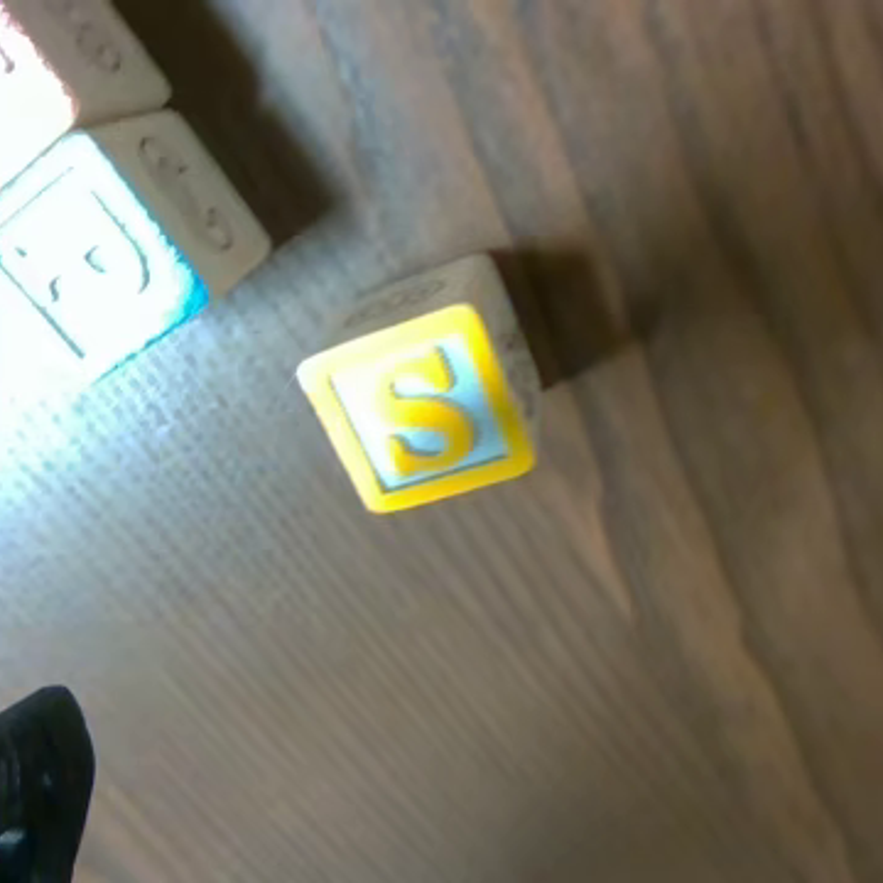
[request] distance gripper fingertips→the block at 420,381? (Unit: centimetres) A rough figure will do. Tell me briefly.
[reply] approx 5 centimeters
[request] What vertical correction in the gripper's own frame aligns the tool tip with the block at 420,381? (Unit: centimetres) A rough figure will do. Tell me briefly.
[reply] It's 3 centimeters up in the gripper's frame.
